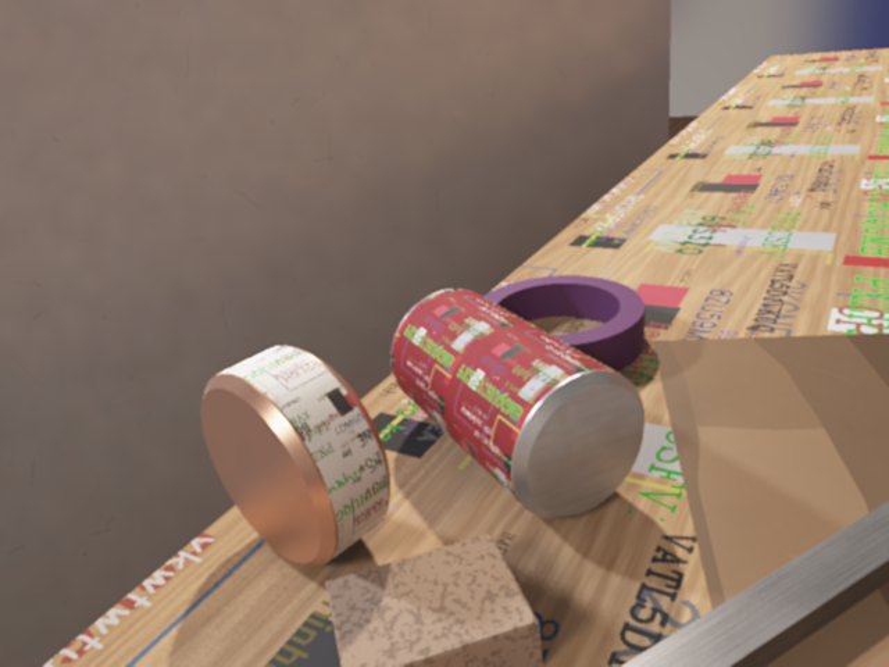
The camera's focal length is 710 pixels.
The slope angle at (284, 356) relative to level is 2°.
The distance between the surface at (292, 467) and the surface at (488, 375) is 0.089m.
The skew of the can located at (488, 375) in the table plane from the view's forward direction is 25°.
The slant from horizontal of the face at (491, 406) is 55°.
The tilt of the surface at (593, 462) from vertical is 0°.
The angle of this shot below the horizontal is 25°.
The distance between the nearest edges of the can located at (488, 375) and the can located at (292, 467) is 0.040m.
